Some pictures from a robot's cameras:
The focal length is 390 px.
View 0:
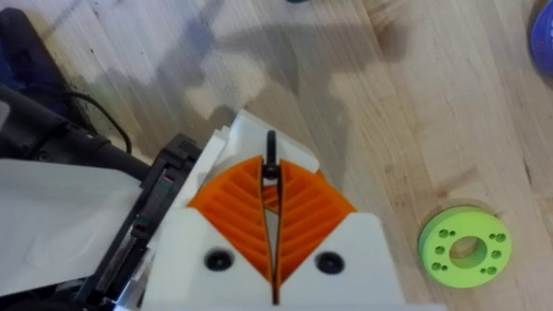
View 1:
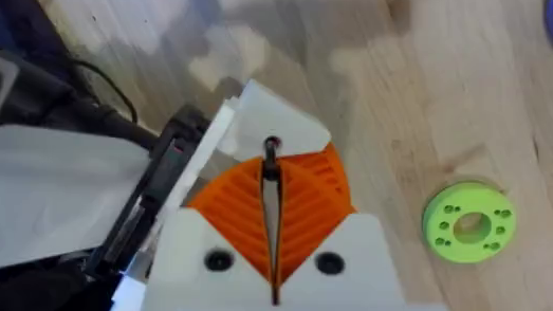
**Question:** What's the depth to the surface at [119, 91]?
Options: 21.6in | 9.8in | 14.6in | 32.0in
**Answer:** 14.6in

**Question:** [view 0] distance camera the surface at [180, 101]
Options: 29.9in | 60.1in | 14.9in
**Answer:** 14.9in

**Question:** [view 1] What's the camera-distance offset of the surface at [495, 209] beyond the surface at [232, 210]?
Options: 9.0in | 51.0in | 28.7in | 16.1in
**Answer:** 9.0in

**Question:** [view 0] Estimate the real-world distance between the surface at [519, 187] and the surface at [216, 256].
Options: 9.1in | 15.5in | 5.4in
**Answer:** 15.5in

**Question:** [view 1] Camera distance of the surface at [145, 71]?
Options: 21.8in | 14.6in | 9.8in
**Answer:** 14.6in

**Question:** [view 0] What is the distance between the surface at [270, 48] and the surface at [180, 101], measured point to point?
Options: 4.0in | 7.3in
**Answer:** 4.0in

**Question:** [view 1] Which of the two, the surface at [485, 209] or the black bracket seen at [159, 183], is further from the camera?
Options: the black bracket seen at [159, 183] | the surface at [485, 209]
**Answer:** the surface at [485, 209]

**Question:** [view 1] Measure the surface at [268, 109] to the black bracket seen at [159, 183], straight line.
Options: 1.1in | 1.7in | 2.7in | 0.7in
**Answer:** 2.7in

